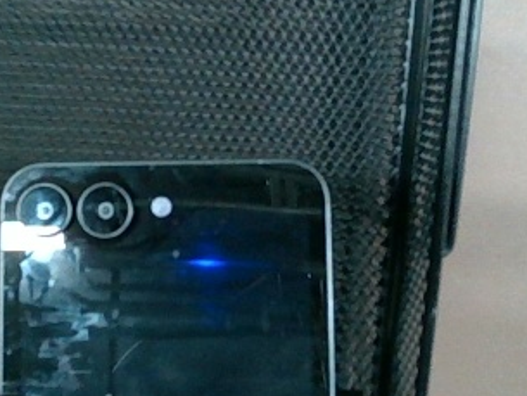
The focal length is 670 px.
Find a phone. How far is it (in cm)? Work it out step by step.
Location: (166, 289)
Edge pixels: (0, 353), (332, 353)
Size in pixels = 332 − 0 = 332 px
Real size ≈ 7.6 cm
Distance from the camera = focal length × real size ÷ size in pixels = 670 × 7.6 ÷ 332 = 15.3 cm
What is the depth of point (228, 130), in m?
0.30
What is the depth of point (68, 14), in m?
0.30
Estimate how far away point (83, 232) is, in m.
0.16
